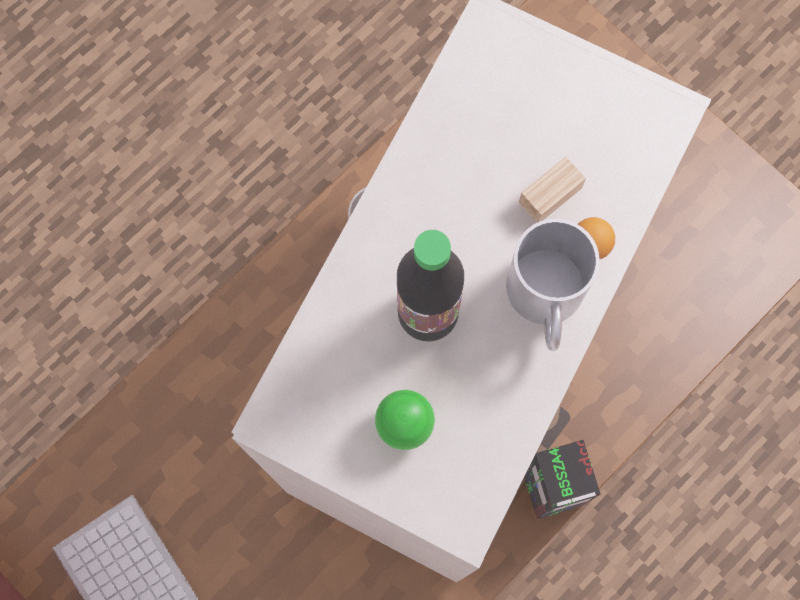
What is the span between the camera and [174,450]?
1.834 m

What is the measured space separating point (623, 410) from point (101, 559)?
0.758 meters

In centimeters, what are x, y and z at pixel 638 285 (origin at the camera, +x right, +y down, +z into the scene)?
(34.7, -2.1, 188.6)

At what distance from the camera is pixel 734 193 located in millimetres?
1918

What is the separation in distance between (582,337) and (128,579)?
83.0 centimetres

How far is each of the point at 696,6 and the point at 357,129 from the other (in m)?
0.778

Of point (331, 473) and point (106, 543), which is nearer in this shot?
point (331, 473)

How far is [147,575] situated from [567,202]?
84.9cm

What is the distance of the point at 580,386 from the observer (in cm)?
185.2

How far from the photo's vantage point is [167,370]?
6.106 ft

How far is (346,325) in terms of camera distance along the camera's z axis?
1.270m

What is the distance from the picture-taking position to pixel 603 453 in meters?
1.829

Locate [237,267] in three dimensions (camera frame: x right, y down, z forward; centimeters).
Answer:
(-33.3, -6.7, 265.2)

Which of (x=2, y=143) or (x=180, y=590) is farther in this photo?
(x=2, y=143)

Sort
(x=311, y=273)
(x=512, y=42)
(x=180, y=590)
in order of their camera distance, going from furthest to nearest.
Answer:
1. (x=311, y=273)
2. (x=180, y=590)
3. (x=512, y=42)

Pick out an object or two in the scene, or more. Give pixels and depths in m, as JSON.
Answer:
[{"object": "ball", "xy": [404, 419], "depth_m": 1.191}, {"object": "block", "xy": [552, 190], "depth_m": 1.268}]

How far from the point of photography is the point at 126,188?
8.837 ft

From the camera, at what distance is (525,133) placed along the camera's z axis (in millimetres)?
1315
